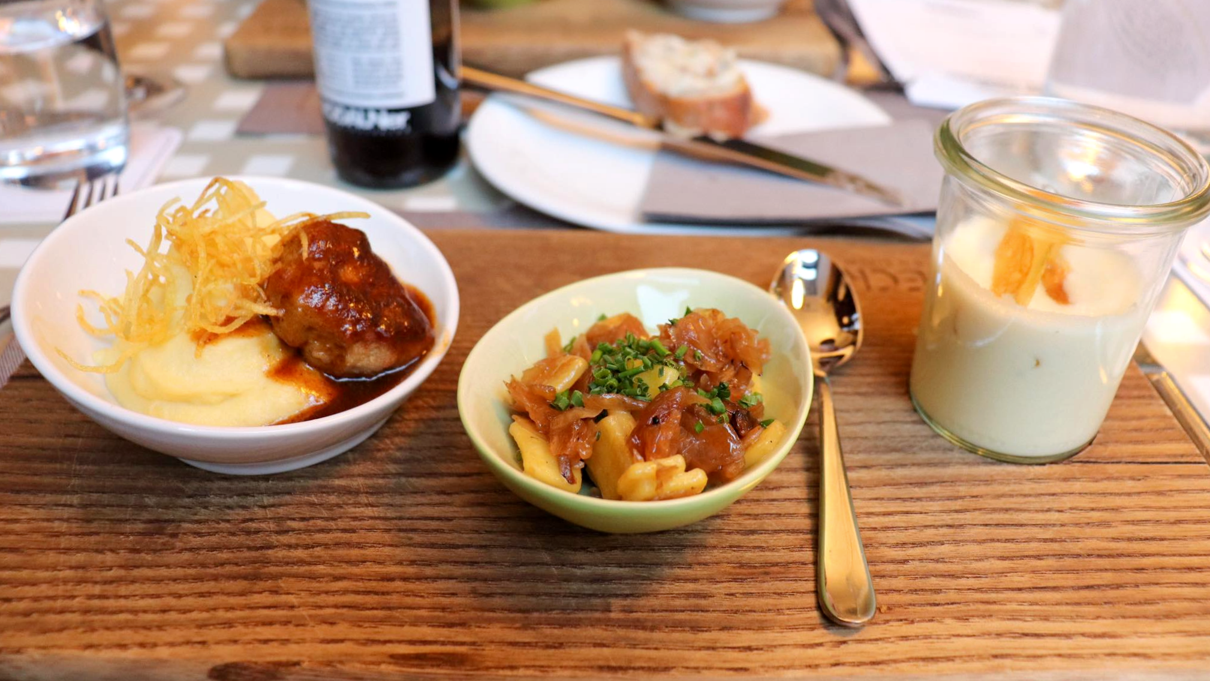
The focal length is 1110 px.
[request] Say the depth of the gold knife. [centimeters] No need to be exact. Answer in a sentence.
[reply] The depth is 47 cm.
